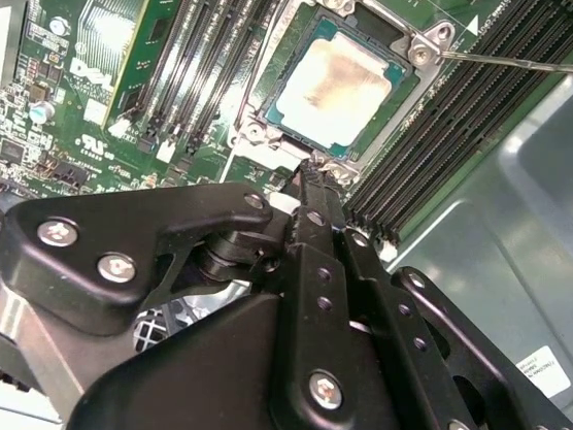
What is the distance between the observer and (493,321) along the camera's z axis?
6.87 inches

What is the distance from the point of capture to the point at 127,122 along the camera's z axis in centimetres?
18.8

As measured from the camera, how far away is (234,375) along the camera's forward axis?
0.064 m

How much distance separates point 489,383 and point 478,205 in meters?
0.134

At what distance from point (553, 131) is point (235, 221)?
169 mm

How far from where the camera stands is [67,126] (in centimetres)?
20.7

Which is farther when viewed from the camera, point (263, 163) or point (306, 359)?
point (263, 163)

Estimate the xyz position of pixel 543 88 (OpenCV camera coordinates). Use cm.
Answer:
(12.2, -6.0, 19.3)

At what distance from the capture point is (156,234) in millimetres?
81

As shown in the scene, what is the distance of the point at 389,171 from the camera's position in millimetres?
219

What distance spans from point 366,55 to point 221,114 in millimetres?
74

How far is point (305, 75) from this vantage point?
18.4cm

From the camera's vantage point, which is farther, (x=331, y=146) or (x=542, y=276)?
(x=331, y=146)

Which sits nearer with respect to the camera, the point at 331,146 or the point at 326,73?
the point at 326,73

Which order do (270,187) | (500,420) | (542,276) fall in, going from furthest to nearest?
1. (270,187)
2. (542,276)
3. (500,420)

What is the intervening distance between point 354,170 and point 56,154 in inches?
6.32

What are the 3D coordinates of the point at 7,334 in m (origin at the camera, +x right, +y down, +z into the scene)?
(-0.048, 0.021, 0.070)

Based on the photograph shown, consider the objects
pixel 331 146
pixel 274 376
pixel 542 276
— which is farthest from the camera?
pixel 331 146

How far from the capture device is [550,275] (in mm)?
160

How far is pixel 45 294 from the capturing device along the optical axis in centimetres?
6.4

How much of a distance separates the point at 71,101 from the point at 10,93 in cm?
2.9

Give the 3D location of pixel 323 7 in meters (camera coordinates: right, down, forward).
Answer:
(0.015, -0.087, 0.170)

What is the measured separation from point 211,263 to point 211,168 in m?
0.122
